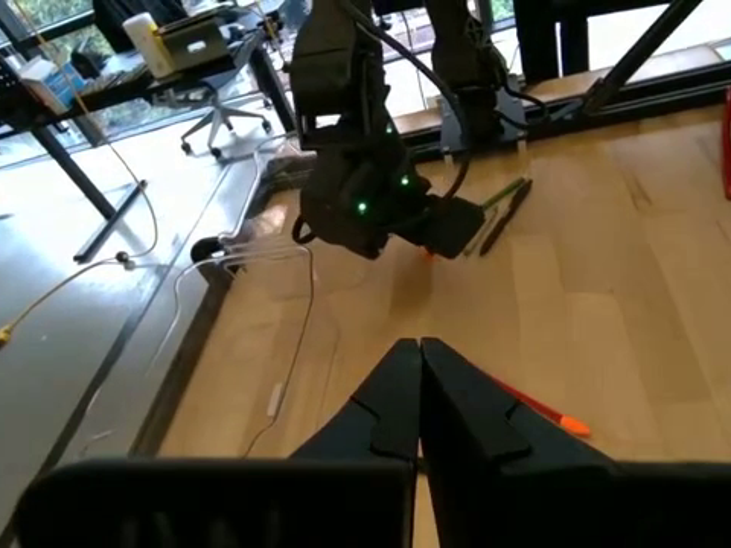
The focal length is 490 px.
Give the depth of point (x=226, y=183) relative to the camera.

300.6 cm from the camera.

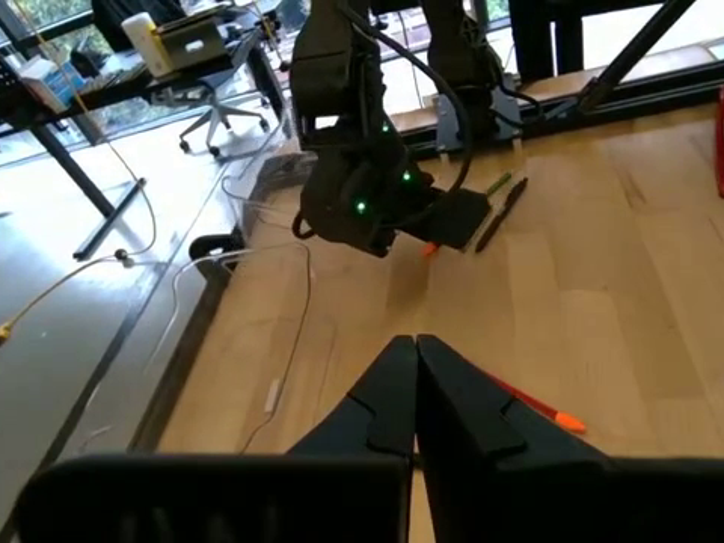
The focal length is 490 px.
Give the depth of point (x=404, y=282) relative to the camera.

58.6 cm from the camera.

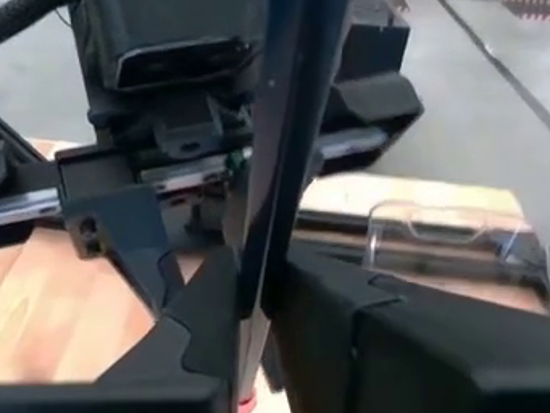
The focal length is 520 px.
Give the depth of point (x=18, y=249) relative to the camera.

56.2 cm from the camera.

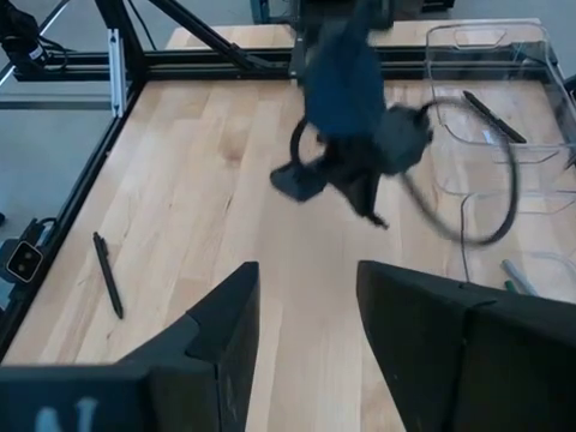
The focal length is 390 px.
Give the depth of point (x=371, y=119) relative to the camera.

29.2 cm from the camera.

